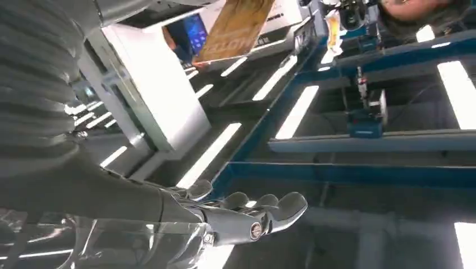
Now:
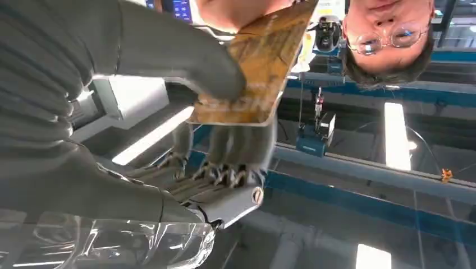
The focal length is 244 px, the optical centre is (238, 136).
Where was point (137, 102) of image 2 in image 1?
[183, 132]
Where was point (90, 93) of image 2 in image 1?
[141, 136]
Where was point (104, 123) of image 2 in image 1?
[158, 158]
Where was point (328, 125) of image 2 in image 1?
[378, 102]
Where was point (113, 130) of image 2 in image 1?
[167, 164]
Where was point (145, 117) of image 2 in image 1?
[193, 145]
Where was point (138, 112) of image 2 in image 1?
[186, 141]
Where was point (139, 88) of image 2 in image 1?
[181, 119]
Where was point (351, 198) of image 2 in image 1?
[428, 173]
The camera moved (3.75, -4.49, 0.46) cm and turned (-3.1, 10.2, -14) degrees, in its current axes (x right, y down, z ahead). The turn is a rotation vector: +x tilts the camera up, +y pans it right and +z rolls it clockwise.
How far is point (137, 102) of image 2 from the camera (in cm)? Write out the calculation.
In image 1: (183, 132)
Lens distortion: small
Corrected for the turn = (183, 132) rotated by (3.1, -10.2, 14) degrees = (140, 99)
Shift in x = 140 - 137 = 3 px, too small to triangulate
Depth by eye ~ 374.0 cm
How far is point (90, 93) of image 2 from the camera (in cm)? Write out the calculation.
In image 1: (141, 136)
Lens distortion: small
Corrected for the turn = (141, 136) rotated by (3.1, -10.2, 14) degrees = (91, 91)
Shift in y = 91 - 93 = -2 px, too small to triangulate
Depth by eye ~ 384.5 cm
